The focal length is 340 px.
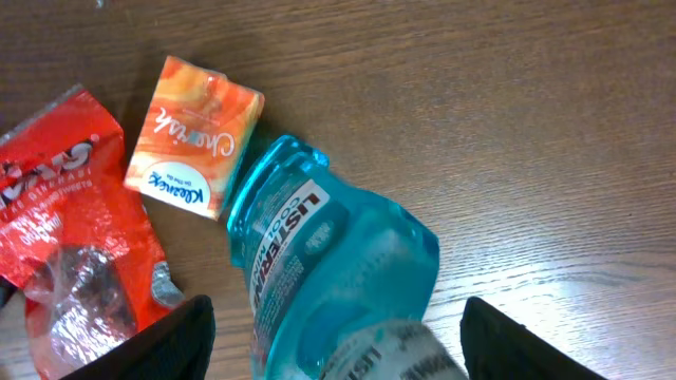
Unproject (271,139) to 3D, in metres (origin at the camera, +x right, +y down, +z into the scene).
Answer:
(-0.039, -0.030, 0.212)

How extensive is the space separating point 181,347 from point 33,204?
163 millimetres

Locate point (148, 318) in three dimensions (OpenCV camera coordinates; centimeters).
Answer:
(-10.5, 7.3, 19.0)

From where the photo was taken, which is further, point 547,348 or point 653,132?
point 653,132

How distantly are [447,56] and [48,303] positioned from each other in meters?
0.271

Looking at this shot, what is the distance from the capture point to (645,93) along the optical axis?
0.218 m

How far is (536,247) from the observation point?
0.750ft

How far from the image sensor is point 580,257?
0.757 ft

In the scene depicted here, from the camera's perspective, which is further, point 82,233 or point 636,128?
point 636,128

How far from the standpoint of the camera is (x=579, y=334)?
9.40 inches

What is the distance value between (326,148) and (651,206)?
22.1cm

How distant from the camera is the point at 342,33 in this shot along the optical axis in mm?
205

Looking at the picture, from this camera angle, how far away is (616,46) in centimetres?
21.3

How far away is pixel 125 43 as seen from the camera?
201 millimetres

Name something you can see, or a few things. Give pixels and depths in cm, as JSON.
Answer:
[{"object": "blue mouthwash bottle", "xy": [329, 263], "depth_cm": 10.5}, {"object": "red snack bag", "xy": [63, 221], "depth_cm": 17.9}, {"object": "orange tissue pack", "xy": [194, 137], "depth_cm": 18.7}]

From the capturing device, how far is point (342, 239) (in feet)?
0.356

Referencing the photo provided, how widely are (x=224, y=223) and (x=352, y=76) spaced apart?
0.399ft

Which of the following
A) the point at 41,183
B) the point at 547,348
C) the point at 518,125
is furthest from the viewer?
the point at 518,125
